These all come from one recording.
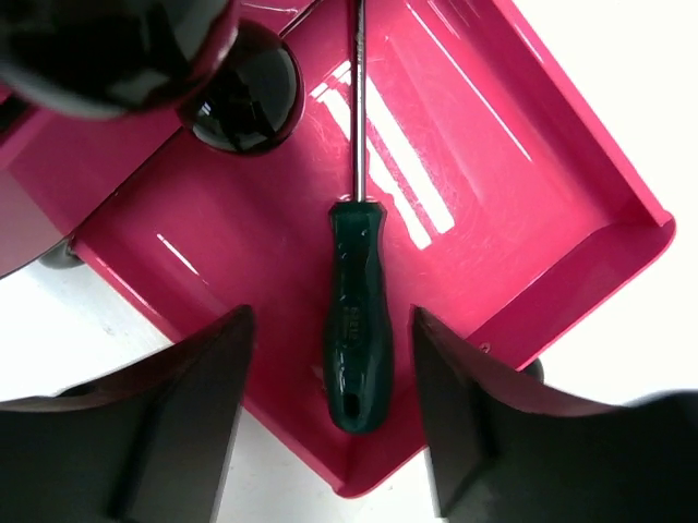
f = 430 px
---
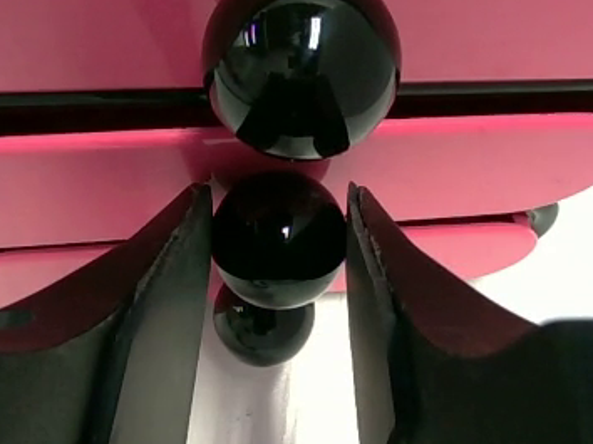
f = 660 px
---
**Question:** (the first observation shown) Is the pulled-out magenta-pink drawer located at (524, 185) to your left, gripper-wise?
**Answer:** No

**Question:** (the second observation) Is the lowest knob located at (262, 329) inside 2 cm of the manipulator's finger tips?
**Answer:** No

